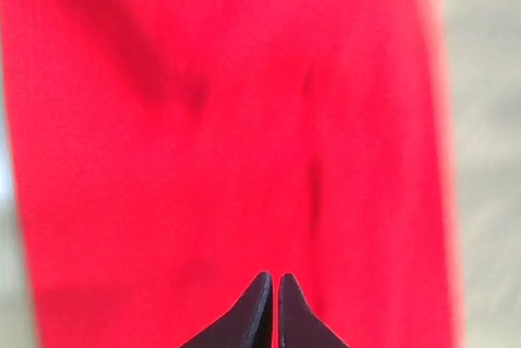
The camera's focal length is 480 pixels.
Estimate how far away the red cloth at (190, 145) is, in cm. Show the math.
Real size ≈ 23.9 cm
Edges: (11, 145), (439, 145)
Apparent size = 439 - 11 = 428 px
Distance = focal length × real size / apparent size = 480 × 23.9 / 428 = 26.8 cm
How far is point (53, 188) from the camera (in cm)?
20.8
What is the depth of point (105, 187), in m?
0.220
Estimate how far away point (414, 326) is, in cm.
30.7
